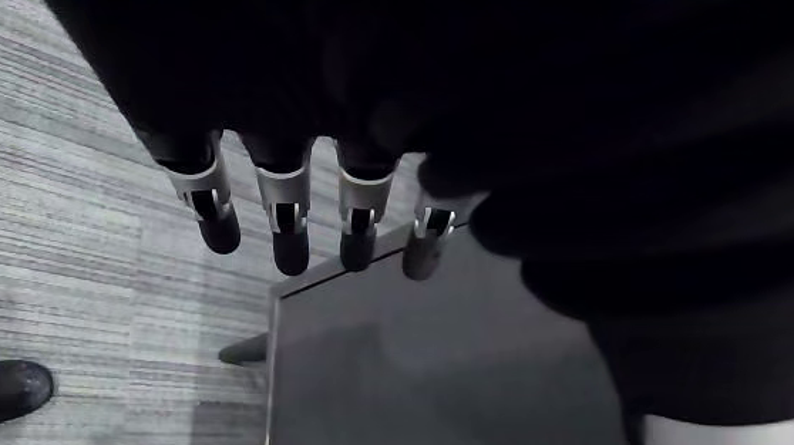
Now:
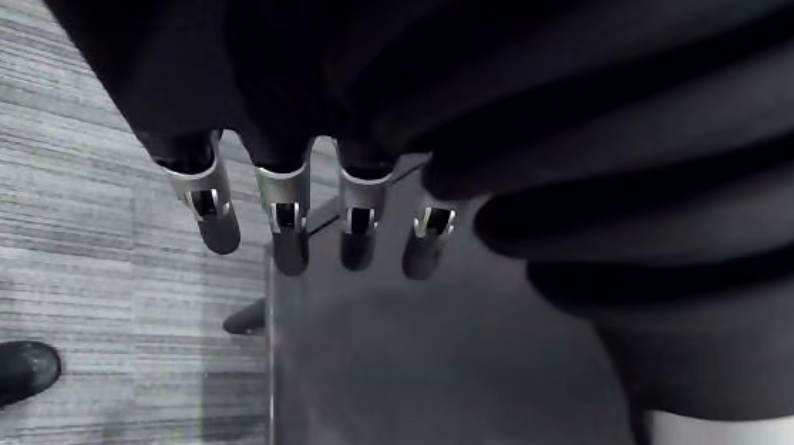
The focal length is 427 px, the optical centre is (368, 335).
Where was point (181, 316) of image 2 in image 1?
[178, 344]
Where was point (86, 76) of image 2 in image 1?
[104, 108]
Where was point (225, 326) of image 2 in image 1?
[221, 356]
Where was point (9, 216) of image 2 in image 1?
[15, 236]
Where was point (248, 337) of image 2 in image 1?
[242, 368]
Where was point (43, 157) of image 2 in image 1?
[56, 181]
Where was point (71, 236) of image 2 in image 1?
[76, 259]
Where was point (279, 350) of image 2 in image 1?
[280, 388]
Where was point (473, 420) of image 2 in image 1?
out of view
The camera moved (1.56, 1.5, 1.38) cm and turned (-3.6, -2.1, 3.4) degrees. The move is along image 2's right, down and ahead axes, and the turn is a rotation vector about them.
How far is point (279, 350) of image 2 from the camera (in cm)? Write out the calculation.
In image 1: (280, 388)
Lens distortion: small
Without the rotation = (280, 388) rotated by (3.6, 2.1, -3.4) degrees = (299, 365)
Parallax in x = 299 − 279 = 20 px
Pixels from centre = 299 − 368 = -69 px
Depth = (focal length × move right − pixels from centre × move ahead) / parallax = (427 × 1.56 − (-69) × 1.38) / 20 = (666.12 − (-95.22)) / 20 = 761.34 / 20 = 38.1 cm
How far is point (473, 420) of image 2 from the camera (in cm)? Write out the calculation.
In image 1: out of view, so can't triangulate
Depth ≈ 19.2 cm
